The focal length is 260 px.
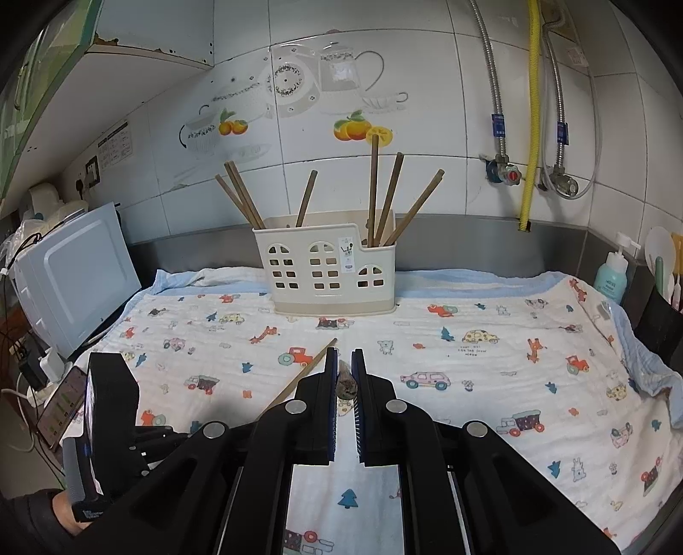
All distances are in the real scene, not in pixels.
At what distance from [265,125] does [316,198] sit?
0.175 metres

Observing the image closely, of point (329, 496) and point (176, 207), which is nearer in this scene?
point (329, 496)

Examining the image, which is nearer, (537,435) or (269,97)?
(537,435)

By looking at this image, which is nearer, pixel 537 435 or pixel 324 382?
pixel 324 382

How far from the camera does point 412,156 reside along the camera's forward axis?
40.0cm

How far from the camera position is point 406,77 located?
12.77 inches

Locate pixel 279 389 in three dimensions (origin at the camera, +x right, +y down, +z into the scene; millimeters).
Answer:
(-71, 115, 283)

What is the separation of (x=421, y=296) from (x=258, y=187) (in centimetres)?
36.3

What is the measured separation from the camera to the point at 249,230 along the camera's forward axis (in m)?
0.484

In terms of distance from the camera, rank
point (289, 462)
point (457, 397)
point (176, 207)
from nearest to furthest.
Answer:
point (289, 462) → point (457, 397) → point (176, 207)

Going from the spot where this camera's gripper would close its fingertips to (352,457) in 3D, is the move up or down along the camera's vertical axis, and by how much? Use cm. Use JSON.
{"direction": "down", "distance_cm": 11.6}

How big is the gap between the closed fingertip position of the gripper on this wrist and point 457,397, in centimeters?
18.8

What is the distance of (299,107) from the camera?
0.377m

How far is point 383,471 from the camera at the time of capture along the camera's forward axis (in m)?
0.189

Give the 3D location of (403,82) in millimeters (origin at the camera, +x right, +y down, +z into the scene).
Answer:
(105, -351, 330)

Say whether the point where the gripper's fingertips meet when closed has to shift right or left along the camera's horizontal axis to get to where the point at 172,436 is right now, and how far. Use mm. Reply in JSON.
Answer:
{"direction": "left", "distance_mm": 158}

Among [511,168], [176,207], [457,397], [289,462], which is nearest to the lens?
[289,462]

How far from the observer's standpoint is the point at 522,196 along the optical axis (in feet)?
1.270

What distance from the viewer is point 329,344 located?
0.339m

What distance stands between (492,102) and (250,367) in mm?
577

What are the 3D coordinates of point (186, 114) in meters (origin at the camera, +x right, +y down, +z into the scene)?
(-0.324, -0.370, 0.387)

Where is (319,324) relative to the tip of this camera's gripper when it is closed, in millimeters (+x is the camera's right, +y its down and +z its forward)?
(-32, 14, 254)

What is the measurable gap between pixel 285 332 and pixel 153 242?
0.463 metres

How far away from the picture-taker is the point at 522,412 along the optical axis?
8.17 inches

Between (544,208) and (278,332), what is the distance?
547 millimetres

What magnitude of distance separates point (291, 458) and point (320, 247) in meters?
0.298

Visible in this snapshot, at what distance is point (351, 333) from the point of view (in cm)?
35.8
